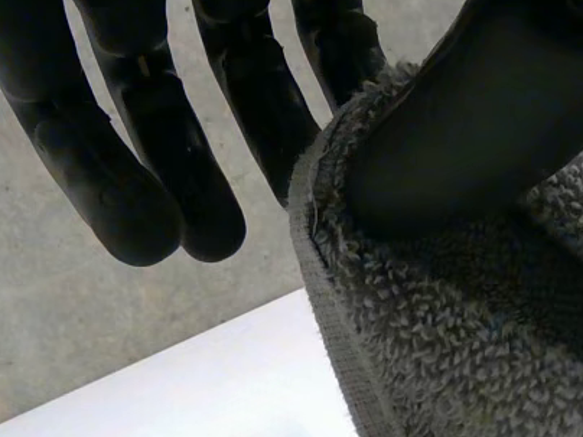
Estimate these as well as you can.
**How far does the camera sit from the spot at (81, 341)? Tell me briefly.**
Approximately 604 mm.

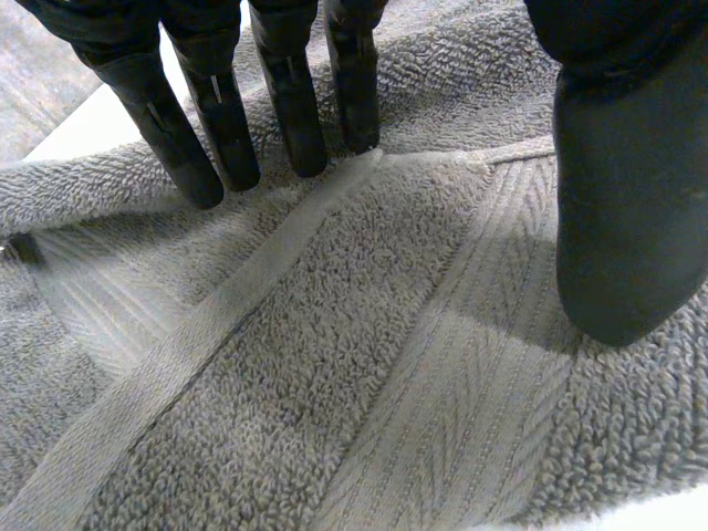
**How far does the camera sit from the spot at (68, 58)? Tell me briefly.**
Approximately 475 mm.

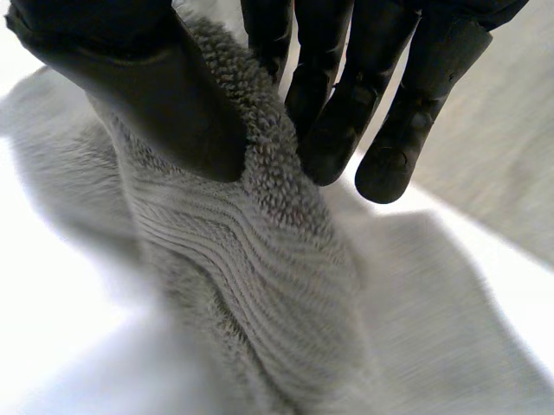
**How far does the camera sit from the spot at (504, 98)? Tell me briefly.**
Approximately 564 mm.

